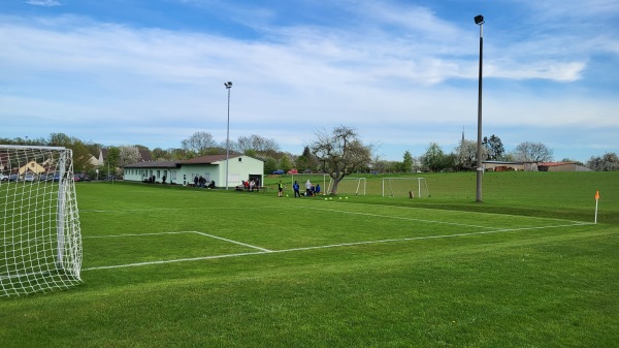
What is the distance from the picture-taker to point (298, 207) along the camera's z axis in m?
28.5

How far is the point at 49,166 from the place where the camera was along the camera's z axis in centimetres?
1159

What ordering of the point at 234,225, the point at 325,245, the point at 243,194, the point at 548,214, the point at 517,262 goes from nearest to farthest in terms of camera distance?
the point at 517,262 → the point at 325,245 → the point at 234,225 → the point at 548,214 → the point at 243,194

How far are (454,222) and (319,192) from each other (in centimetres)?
2481

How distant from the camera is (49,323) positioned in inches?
207

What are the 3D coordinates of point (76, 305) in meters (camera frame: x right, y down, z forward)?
(-3.08, 1.73, 6.08)

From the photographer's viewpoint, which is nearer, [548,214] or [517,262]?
[517,262]

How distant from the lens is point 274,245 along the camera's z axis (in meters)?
13.6

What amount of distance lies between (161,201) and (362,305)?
95.0 ft

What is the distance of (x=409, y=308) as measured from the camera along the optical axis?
5.75 meters

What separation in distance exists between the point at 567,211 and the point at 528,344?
22.6m

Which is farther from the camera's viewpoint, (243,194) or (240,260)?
(243,194)

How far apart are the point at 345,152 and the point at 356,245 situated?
3106 centimetres

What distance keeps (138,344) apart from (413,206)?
90.0 feet

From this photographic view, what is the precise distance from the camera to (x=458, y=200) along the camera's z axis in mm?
32125

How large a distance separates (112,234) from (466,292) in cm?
1244

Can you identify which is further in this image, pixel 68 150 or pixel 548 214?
pixel 548 214

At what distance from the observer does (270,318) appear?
17.6ft

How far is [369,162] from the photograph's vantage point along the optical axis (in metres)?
44.5

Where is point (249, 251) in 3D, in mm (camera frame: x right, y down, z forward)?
(-1643, 2106, 12516)

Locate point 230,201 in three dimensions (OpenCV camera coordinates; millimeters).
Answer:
(-5669, 2001, 33031)

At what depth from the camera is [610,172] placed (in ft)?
224

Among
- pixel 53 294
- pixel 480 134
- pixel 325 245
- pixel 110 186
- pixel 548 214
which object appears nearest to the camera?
pixel 53 294
